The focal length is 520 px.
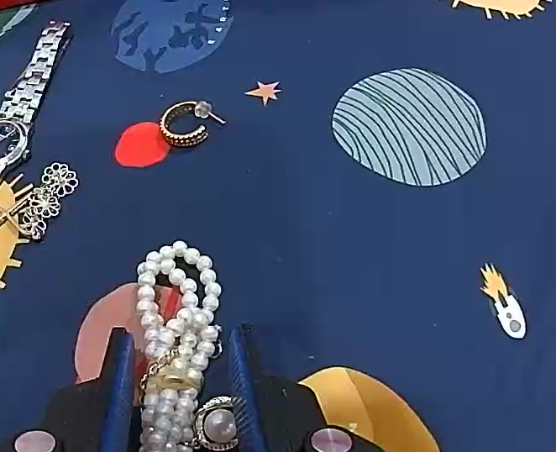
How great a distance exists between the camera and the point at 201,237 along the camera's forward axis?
147 mm

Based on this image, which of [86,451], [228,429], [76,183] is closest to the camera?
[86,451]

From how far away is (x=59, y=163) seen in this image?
0.165 m

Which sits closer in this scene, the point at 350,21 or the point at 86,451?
the point at 86,451

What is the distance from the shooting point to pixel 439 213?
5.62 inches

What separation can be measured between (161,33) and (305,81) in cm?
6.3

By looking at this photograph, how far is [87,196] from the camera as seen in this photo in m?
0.158

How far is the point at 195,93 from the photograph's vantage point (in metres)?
0.175

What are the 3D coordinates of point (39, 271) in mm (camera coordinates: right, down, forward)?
(-72, 14, 146)

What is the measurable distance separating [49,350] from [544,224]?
146 mm

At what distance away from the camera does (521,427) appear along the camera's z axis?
0.112 m

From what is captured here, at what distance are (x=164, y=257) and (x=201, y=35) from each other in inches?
3.69

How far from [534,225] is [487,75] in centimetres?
5.8

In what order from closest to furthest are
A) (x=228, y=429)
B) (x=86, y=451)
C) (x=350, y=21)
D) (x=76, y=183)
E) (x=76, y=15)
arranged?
1. (x=86, y=451)
2. (x=228, y=429)
3. (x=76, y=183)
4. (x=350, y=21)
5. (x=76, y=15)

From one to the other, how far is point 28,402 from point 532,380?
0.441ft

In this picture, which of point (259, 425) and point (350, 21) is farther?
point (350, 21)

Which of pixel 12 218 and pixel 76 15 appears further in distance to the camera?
pixel 76 15

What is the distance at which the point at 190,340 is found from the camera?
0.124 m

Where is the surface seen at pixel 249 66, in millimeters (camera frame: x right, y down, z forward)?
(-9, -56, 178)

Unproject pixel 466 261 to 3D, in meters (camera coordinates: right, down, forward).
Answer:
(0.052, 0.010, 0.135)

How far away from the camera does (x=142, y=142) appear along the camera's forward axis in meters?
0.167

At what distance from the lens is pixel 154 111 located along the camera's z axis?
0.173 metres

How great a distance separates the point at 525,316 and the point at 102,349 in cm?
11.4
